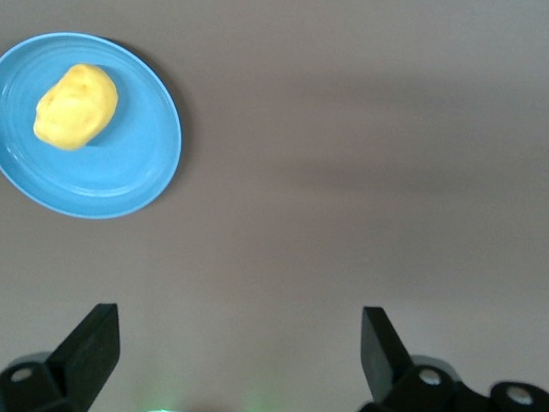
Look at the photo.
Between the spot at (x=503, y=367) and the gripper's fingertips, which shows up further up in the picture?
The gripper's fingertips
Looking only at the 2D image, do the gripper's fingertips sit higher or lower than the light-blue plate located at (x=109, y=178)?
Lower
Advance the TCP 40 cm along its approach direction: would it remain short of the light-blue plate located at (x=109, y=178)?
No
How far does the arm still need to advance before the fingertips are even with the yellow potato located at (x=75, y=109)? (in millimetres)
235 mm
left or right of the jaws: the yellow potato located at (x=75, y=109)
Left
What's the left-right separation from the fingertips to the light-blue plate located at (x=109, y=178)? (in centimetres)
17 cm to the left
